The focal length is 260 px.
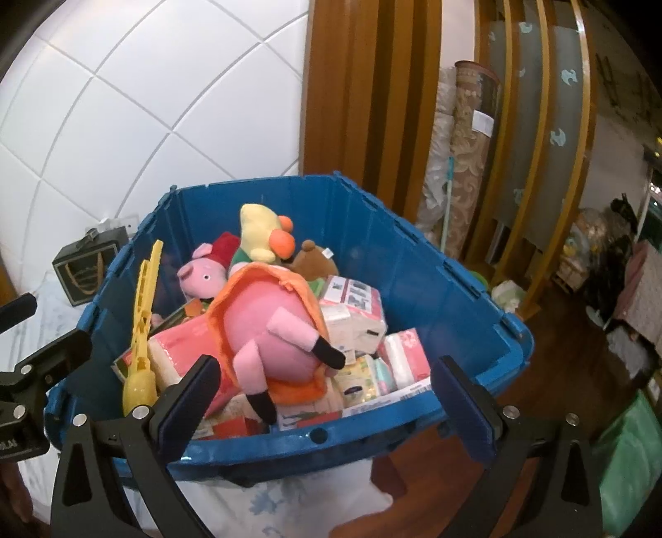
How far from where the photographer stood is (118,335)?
0.198 metres

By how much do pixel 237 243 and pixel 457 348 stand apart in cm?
45.4

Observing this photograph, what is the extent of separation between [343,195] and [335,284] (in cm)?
25.9

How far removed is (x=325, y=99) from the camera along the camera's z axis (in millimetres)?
648

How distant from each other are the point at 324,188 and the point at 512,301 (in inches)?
40.63

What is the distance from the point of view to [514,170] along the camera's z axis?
2.937 feet

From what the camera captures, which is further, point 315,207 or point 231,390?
point 315,207

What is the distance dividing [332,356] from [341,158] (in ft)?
2.479

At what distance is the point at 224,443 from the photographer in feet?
0.378

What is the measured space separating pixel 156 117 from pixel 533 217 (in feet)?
5.093

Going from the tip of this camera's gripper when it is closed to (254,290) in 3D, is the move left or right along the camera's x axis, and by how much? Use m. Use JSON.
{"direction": "left", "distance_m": 0.057}

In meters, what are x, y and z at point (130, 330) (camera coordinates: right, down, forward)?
(-0.225, 0.056, 0.228)

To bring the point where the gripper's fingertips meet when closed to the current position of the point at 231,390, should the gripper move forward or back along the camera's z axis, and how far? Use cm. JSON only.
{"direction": "forward", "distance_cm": 7.8}

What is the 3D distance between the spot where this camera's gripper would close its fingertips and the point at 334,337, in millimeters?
139

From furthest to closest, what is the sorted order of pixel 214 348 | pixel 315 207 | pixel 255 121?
pixel 255 121, pixel 315 207, pixel 214 348

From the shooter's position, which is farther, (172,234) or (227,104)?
(227,104)

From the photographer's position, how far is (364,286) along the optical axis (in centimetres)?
39.0

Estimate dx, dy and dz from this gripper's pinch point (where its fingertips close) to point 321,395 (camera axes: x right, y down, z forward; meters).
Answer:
(-0.005, 0.064, 0.081)

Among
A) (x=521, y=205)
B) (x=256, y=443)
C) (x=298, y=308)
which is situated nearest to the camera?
(x=256, y=443)

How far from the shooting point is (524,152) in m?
0.798

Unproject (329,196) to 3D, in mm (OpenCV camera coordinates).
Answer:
(9, -212, 609)

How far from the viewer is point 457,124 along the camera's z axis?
815 millimetres

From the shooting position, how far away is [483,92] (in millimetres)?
690

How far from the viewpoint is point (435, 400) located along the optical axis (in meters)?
0.140

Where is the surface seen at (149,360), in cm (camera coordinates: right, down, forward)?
(-15.5, 6.9, 17.9)

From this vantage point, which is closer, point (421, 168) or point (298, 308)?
point (298, 308)

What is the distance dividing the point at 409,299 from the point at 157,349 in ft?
1.006
